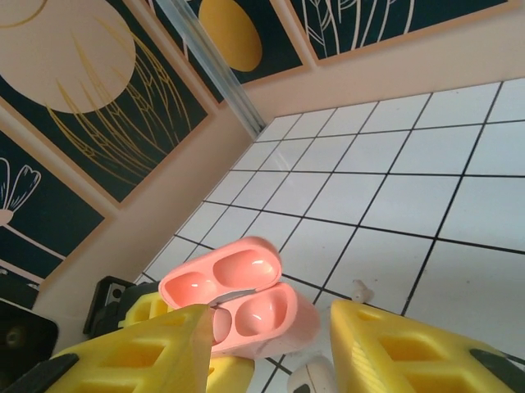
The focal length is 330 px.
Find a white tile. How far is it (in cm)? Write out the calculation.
Pixel: (385, 197)
Edges: (374, 199), (446, 206)
Size in the image = √((446 - 374)² + (206 - 199)²) = 72 px
Actual size ≈ 9.1 cm
Depth = focal length · actual size / size in the image = 330 · 9.1 / 72 = 41.7 cm
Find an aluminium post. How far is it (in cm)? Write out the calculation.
Pixel: (215, 66)
Edges: (204, 70), (222, 58)
Size in the image = √((222 - 204)² + (70 - 58)²) = 22 px
Actual size ≈ 5.3 cm
Depth = focal length · actual size / size in the image = 330 · 5.3 / 22 = 79.5 cm
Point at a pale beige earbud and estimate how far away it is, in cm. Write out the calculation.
Pixel: (358, 288)
Edges: (352, 290), (373, 293)
Size in the image = √((373 - 352)² + (293 - 290)²) = 21 px
Actual size ≈ 2.3 cm
Depth = focal length · actual size / size in the image = 330 · 2.3 / 21 = 36.1 cm
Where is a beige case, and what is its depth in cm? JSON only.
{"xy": [313, 379], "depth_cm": 32.2}
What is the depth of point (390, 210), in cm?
42.2
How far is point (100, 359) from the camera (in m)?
0.063
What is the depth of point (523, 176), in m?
0.353
